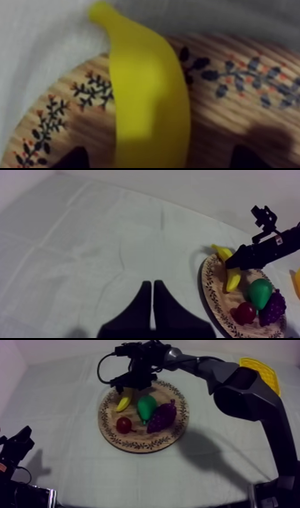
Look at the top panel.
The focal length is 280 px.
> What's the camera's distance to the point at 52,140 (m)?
Roughly 0.160 m from the viewpoint.
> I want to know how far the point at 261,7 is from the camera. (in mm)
About 138 mm.
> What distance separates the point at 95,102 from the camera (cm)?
The depth is 15.3 cm.
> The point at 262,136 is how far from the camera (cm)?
About 13.1 cm from the camera.
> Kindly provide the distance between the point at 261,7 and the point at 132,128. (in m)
Roughly 0.094 m in a straight line.
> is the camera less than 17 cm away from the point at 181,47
yes
